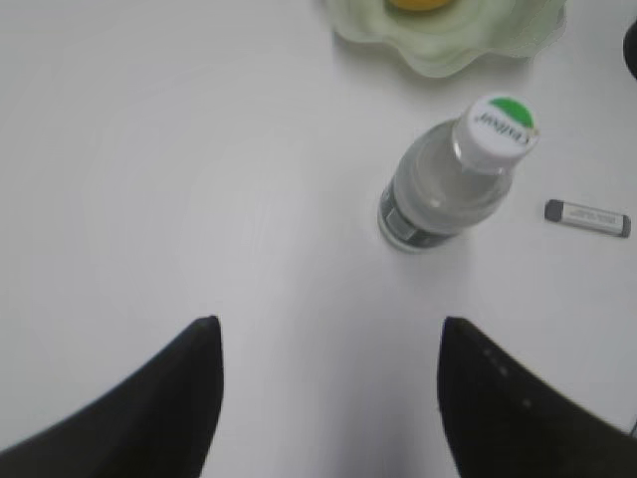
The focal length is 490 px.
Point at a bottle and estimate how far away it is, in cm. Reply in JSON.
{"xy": [452, 179], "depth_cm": 23.7}
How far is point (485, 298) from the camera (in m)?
0.356
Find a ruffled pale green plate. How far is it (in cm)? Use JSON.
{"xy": [439, 42], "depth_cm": 38.7}
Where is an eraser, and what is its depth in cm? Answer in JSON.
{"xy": [558, 211], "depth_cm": 36.1}
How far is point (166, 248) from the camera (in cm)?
36.2
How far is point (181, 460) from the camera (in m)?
0.092
